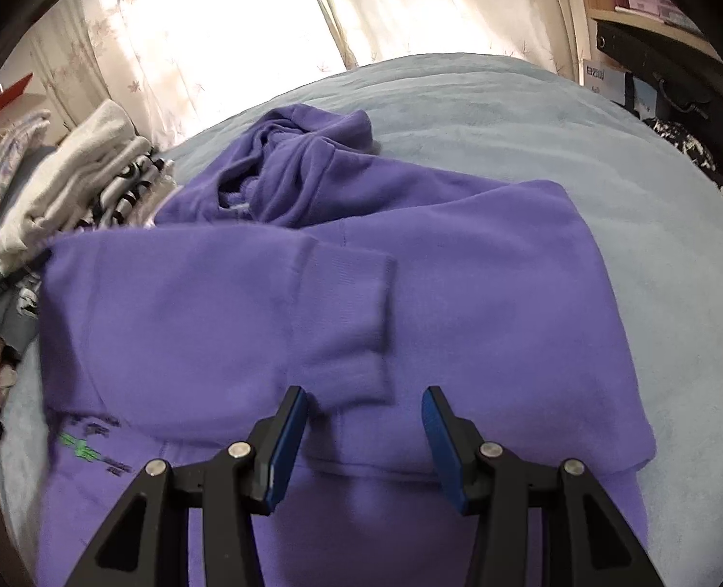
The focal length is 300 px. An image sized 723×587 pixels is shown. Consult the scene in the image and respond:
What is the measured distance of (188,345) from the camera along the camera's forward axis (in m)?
0.148

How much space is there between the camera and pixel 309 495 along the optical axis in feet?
0.345

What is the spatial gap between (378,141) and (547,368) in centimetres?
31.1

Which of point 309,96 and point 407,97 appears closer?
point 407,97

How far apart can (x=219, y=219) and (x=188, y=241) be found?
0.076 metres

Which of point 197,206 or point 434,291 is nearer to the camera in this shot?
point 434,291

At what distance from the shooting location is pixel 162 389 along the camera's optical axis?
13.4cm

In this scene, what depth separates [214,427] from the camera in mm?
125

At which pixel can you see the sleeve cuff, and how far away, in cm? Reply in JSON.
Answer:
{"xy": [358, 322], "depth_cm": 14.0}

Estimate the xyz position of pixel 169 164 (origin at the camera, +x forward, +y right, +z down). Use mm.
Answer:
(347, -290, -203)

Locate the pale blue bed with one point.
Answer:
(651,187)

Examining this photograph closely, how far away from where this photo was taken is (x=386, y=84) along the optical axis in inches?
20.04

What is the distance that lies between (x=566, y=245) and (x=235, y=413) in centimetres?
20.4

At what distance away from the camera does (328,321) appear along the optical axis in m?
0.143

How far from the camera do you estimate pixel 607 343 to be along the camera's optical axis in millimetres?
97

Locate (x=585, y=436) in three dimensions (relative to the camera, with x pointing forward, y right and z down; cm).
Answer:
(8.2, 9.1, 5.5)

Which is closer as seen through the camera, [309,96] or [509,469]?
[509,469]

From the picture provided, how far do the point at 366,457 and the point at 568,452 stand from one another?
85mm

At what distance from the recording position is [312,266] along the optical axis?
164 mm
